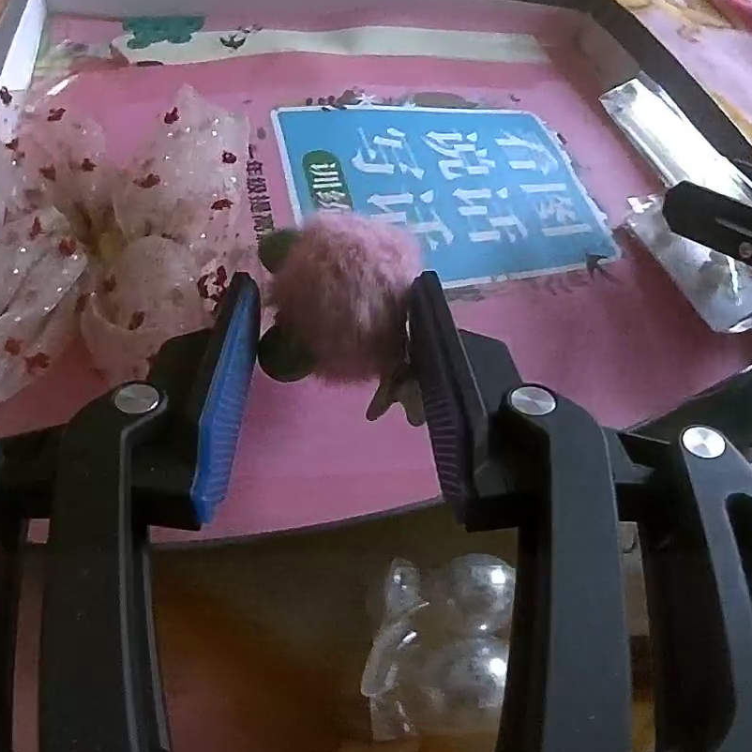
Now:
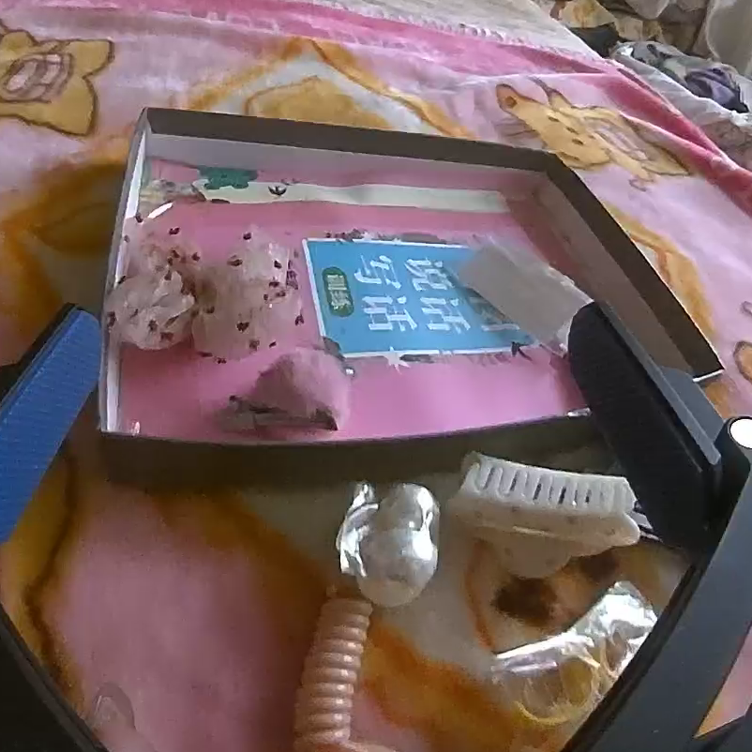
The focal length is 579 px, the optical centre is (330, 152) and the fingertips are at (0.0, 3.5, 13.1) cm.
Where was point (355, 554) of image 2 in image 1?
[396, 703]
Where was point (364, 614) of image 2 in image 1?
out of view
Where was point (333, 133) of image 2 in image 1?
out of view
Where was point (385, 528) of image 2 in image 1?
[442, 641]
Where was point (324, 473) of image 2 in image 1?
[328, 537]
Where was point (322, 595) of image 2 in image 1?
[337, 730]
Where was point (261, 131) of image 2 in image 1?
out of view
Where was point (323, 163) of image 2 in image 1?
[296, 0]
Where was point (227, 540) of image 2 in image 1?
[176, 645]
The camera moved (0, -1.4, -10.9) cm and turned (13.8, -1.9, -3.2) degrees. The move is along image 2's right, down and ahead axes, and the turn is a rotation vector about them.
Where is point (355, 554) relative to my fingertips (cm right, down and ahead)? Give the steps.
In image 1: (396, 703)
Lens distortion: too large to triangulate
Estimated depth ~ 15.2 cm
Right of the camera ~ 0.8 cm
Down from the camera ~ 12.9 cm
From the fingertips = (right, down, depth) - fingertips = (0.8, 12.9, 15.2) - (0.0, 3.5, 13.1) = (0.8, 9.4, 2.1) cm
Would the fingertips close on that exact spot? no
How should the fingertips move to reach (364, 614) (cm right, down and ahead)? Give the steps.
In image 1: out of view, so can't triangulate
Estimated depth ~ 14.5 cm
Right of the camera ~ 1.1 cm
Down from the camera ~ 15.2 cm
From the fingertips = (right, down, depth) - fingertips = (1.1, 15.2, 14.5) - (0.0, 3.5, 13.1) = (1.1, 11.7, 1.4) cm
Would the fingertips close on that exact spot? no
